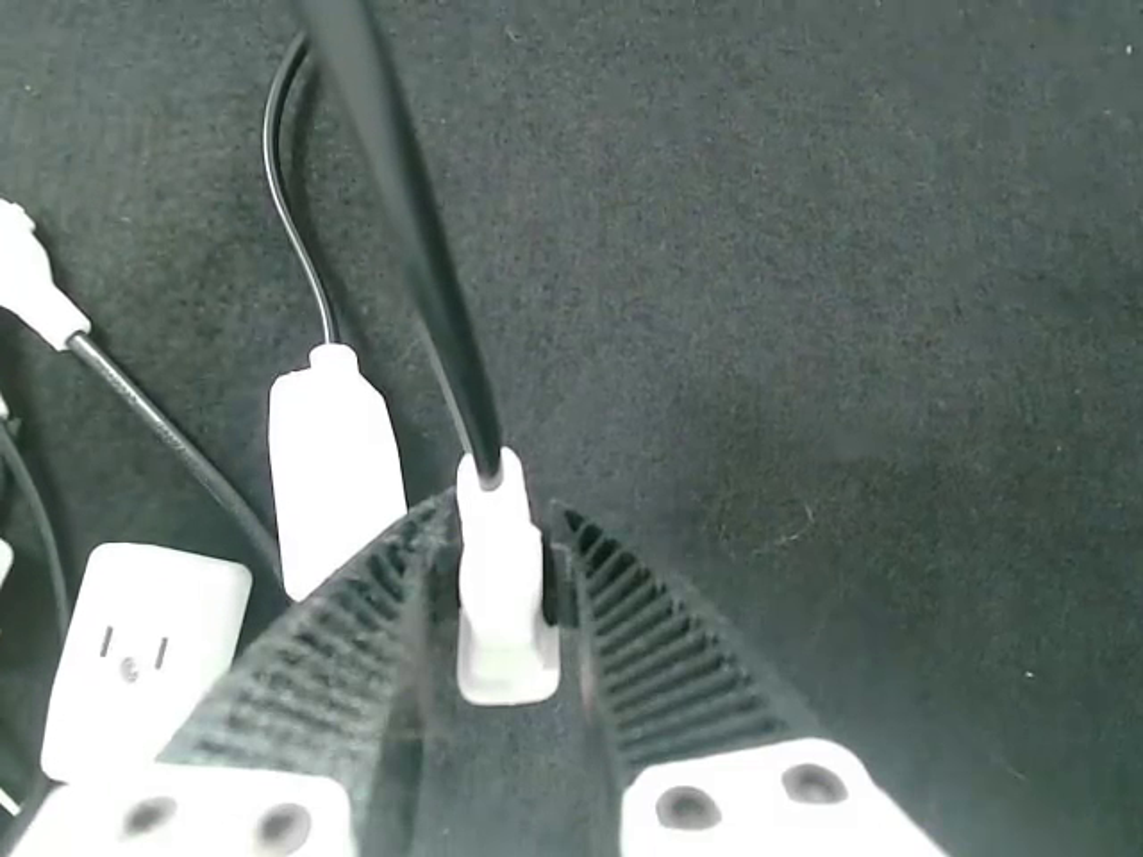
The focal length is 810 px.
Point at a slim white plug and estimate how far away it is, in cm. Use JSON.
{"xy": [500, 618], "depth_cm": 12.0}
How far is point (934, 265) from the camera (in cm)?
18.9
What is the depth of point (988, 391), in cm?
18.3
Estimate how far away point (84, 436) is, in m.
0.20
